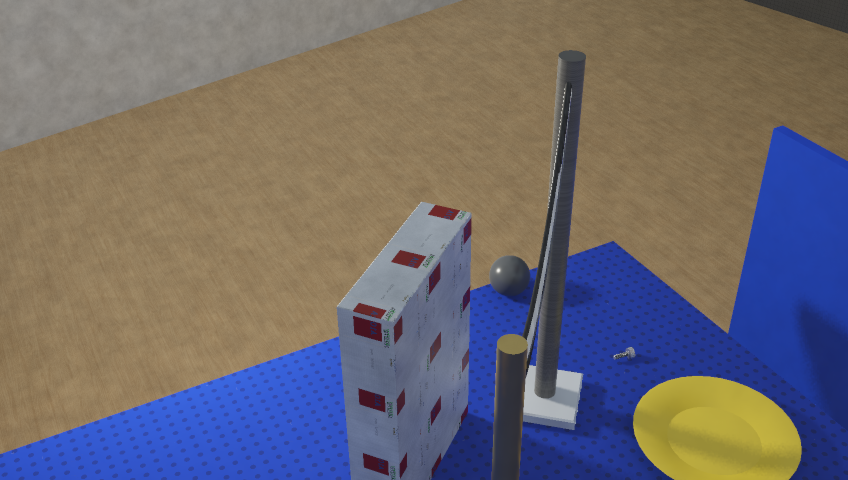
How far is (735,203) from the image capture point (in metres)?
3.19

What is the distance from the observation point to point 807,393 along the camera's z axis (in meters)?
1.60

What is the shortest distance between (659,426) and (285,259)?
1989mm

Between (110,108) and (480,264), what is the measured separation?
1739 millimetres

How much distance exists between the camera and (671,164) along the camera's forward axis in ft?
11.16

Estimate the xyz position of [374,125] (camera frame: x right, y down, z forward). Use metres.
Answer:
(-0.191, -0.441, 3.673)

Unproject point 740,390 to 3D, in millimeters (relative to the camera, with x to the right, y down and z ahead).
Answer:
(380, 180, 1143)

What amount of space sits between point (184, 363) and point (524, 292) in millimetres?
1497

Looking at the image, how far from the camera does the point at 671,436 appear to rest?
1.10 m

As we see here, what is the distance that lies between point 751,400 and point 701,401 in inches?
2.27

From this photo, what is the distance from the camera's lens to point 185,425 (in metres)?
1.13

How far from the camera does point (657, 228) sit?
3073mm

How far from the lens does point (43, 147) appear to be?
3565mm

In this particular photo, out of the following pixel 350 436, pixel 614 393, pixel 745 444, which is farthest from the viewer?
pixel 614 393

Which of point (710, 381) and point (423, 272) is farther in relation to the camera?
point (710, 381)

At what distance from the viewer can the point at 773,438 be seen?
1.09 meters

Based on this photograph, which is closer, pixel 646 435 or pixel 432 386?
pixel 432 386
